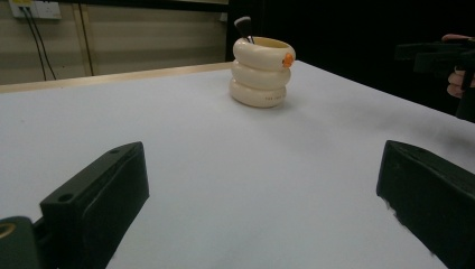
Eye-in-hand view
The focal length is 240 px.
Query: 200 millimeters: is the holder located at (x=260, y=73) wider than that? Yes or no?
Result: no
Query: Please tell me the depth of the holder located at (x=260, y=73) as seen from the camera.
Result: The holder located at (x=260, y=73) sits about 372 millimeters away.
